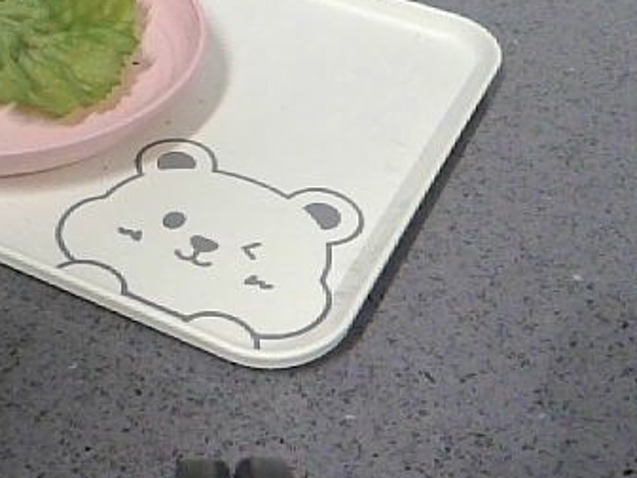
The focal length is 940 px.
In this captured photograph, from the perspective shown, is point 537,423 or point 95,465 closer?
point 95,465

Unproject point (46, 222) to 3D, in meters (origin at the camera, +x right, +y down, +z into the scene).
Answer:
(-0.111, -0.007, 0.375)

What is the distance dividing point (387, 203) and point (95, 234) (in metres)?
0.128

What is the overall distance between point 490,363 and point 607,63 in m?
0.248

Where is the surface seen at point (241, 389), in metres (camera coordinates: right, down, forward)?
(-0.027, 0.053, 0.328)

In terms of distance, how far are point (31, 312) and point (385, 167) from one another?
17.7 centimetres

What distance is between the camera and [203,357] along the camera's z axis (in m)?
0.336

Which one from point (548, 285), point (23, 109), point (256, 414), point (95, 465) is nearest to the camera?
point (95, 465)

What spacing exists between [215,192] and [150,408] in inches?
4.73

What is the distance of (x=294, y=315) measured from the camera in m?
0.358

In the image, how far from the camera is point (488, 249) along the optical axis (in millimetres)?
400

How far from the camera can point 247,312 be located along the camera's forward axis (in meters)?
0.356

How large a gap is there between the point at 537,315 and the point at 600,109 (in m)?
0.168

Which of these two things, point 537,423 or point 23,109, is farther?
point 23,109

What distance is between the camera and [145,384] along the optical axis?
32.4 centimetres

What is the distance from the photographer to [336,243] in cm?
39.3

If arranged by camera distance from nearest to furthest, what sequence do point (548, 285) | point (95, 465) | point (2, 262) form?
point (95, 465), point (2, 262), point (548, 285)

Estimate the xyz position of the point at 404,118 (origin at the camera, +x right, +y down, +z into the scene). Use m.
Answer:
(0.041, -0.059, 0.467)

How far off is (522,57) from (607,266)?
0.545ft

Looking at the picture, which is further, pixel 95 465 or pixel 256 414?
pixel 256 414

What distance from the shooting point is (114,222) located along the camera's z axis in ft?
1.252

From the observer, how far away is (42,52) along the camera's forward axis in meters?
0.434

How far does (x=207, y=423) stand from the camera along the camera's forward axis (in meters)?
0.315
